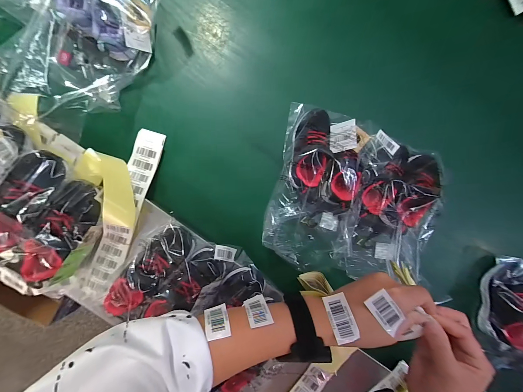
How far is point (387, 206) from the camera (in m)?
0.40
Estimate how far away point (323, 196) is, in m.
0.41
